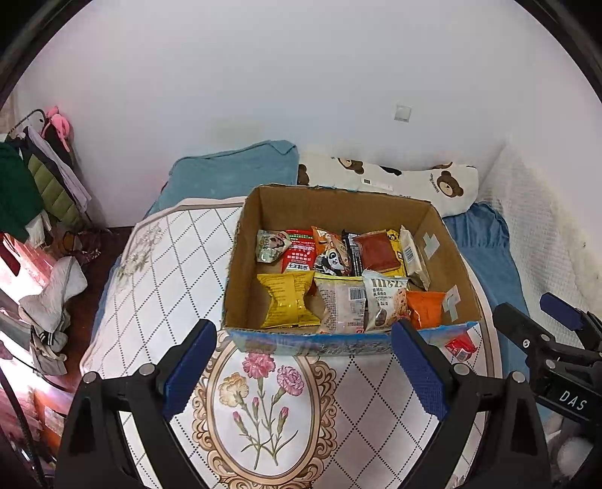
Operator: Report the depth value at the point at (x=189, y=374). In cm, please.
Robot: 7.4
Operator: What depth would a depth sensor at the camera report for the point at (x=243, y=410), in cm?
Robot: 25.0
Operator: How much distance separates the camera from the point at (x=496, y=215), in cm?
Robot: 93.4
